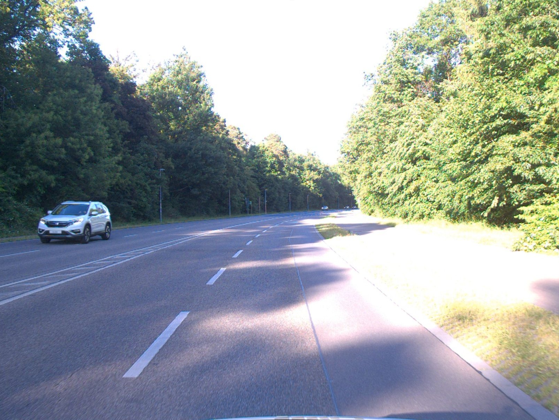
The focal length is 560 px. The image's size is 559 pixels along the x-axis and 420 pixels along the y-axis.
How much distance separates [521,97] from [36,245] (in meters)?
18.0

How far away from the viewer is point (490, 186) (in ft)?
79.2

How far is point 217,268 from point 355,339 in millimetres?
7710

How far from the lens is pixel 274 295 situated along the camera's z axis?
979 cm

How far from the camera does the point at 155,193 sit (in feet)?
187

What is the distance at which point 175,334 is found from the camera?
6.74 m

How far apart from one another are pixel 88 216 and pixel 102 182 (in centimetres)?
1686

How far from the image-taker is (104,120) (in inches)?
1847

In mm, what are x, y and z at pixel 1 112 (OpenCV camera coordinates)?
(-19546, -6516, 40034)

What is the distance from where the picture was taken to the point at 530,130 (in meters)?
17.6

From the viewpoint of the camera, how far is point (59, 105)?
3827cm

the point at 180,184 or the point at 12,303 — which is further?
the point at 180,184

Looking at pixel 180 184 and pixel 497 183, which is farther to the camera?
pixel 180 184

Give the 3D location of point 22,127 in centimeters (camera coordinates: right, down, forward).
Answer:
(-1542, -469, 3405)

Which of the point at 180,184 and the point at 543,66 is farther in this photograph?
the point at 180,184

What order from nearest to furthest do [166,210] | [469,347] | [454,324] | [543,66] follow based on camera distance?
[469,347], [454,324], [543,66], [166,210]

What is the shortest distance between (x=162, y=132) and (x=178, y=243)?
50.8m

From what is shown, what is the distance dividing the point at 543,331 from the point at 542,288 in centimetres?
373

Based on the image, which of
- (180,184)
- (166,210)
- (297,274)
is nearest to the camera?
(297,274)

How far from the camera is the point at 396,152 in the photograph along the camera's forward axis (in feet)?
137

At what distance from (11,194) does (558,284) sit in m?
30.6

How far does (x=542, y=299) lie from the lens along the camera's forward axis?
8920 millimetres

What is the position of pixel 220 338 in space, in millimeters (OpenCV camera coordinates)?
(-683, 1431, 6607)
